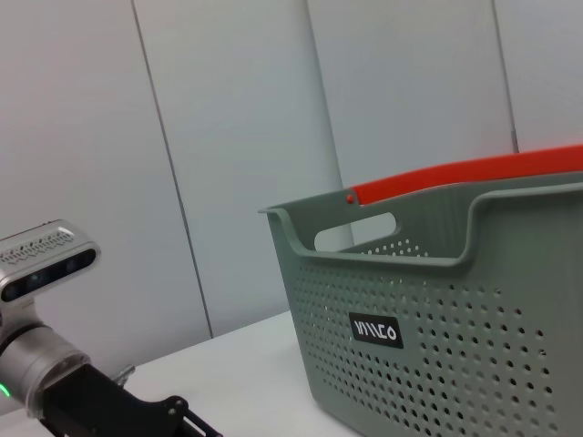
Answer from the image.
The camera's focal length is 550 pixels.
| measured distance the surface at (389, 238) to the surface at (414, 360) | 25.8 cm |
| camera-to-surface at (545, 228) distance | 26.5 cm |
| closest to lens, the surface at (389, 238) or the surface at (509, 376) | the surface at (509, 376) |
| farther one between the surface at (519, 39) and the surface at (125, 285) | the surface at (125, 285) |
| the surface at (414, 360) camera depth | 36.4 cm |
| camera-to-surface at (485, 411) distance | 32.3 cm |
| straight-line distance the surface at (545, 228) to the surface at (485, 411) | 12.2 cm |
